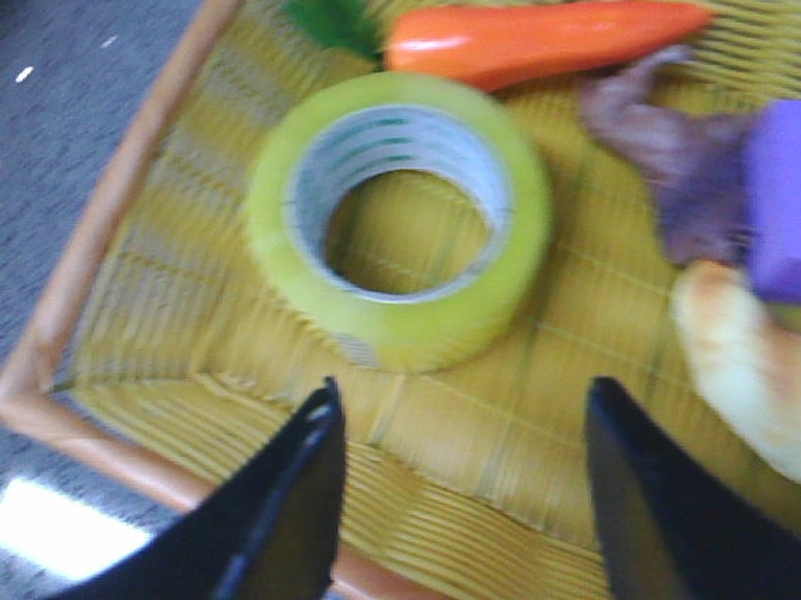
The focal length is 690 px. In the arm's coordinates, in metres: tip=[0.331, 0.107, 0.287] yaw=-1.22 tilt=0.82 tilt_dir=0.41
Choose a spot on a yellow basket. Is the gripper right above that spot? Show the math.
Yellow basket: at (468, 490)
Where the gripper would land: (491, 513)
Offset right in the image ≈ -0.009 m
Offset up in the image ≈ 0.010 m
Image right, in the arm's axes = (cos(yaw), sin(yaw)) = (cos(-1.22), sin(-1.22)) = (0.344, -0.939)
Image up, in the arm's axes = (-sin(yaw), cos(yaw)) = (0.939, 0.344)
Move = offset right * image right + offset up * image up = -0.009 * (0.344, -0.939) + 0.010 * (0.939, 0.344) = (0.006, 0.012) m
New position = tip + move = (0.331, 0.107) + (0.006, 0.012) = (0.337, 0.119) m
Distance to move = sqrt(0.006^2 + 0.012^2) = 0.013 m
Lined up (within 0.02 m)? 0.013 < 0.02, so yes
